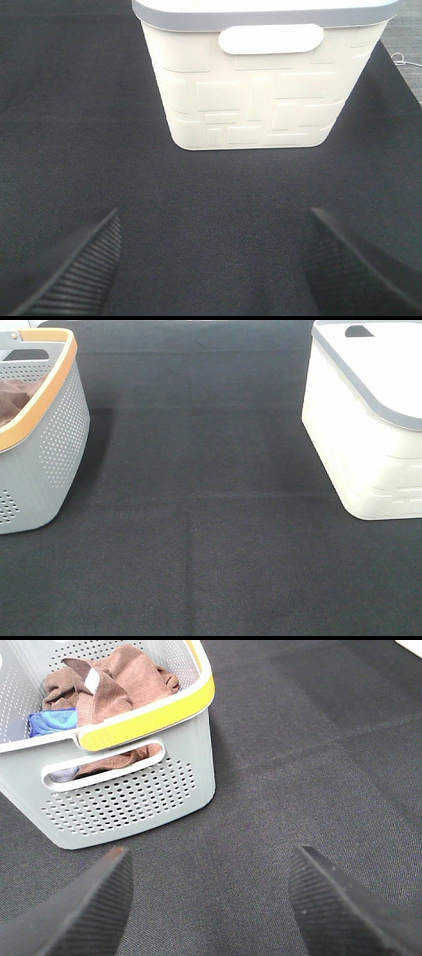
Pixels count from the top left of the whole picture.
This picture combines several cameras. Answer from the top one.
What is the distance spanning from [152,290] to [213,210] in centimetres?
10.7

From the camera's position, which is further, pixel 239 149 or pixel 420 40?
pixel 420 40

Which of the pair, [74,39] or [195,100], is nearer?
[195,100]

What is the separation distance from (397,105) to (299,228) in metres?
0.269

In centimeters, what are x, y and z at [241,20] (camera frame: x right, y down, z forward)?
(2.5, -10.4, 27.4)

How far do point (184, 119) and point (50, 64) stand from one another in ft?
0.984

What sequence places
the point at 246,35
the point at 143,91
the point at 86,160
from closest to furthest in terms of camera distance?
the point at 246,35
the point at 86,160
the point at 143,91

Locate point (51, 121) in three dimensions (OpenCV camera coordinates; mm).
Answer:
(-224, -35, 468)

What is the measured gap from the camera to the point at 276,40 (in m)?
0.289

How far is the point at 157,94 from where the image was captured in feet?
1.664

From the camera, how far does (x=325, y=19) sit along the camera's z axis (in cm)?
27.7

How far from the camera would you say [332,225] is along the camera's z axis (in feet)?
0.320

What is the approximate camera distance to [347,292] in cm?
8.8

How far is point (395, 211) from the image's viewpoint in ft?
1.275

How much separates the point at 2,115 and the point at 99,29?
0.238 metres

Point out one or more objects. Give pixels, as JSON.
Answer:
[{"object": "grey band", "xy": [264, 17]}]

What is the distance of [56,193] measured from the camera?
0.396m

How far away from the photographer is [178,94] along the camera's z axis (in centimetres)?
35.1
